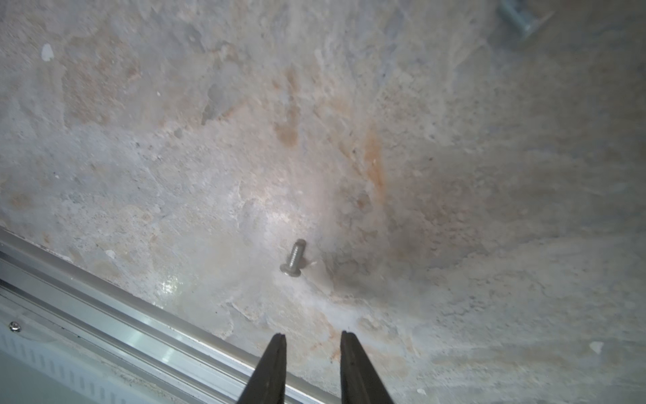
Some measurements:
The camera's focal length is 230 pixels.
forward distance from fingertips along the approach axis to the screw at (290,268): 39 millimeters.
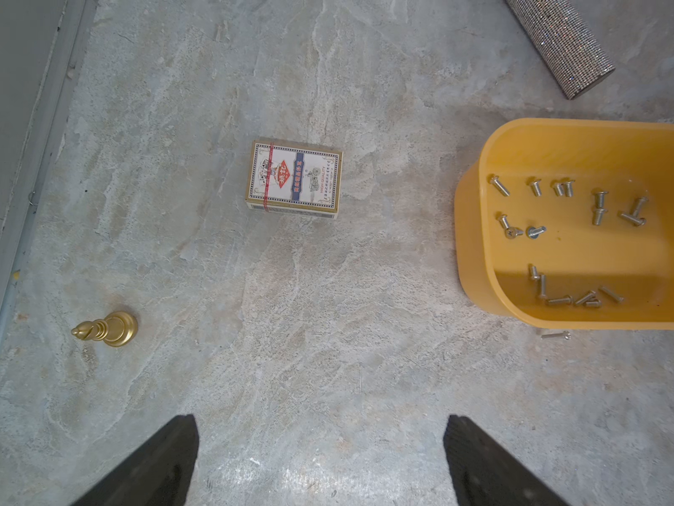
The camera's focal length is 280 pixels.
forward distance from fingertips along the approach axis to the glittery tube: 284 millimeters.
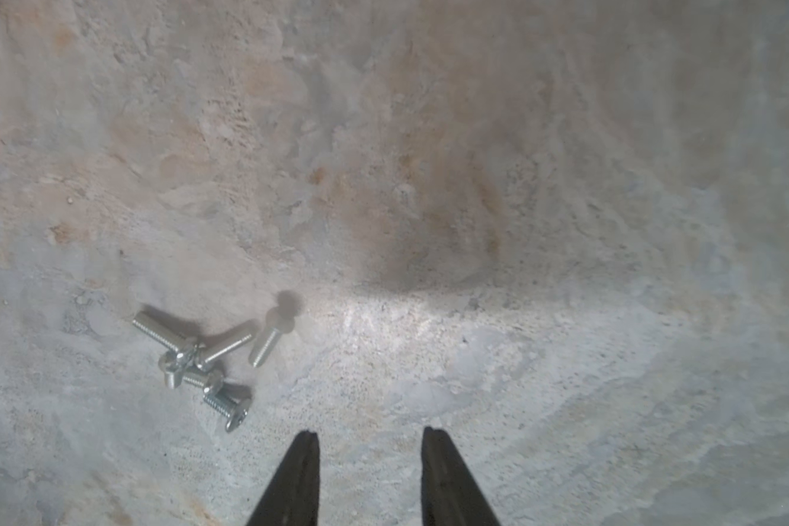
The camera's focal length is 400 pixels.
forward distance from fingertips along the approach axis to the screw at (278,324): 45 millimeters.
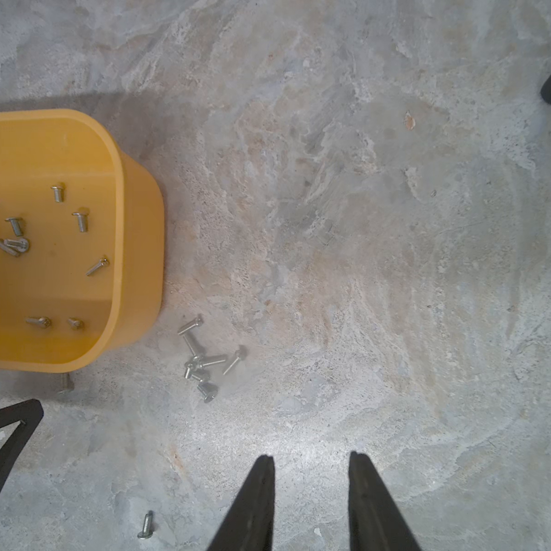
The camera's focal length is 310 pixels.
forward distance from fingertips along the approach axis to the screw at (145,532): 88 millimeters.
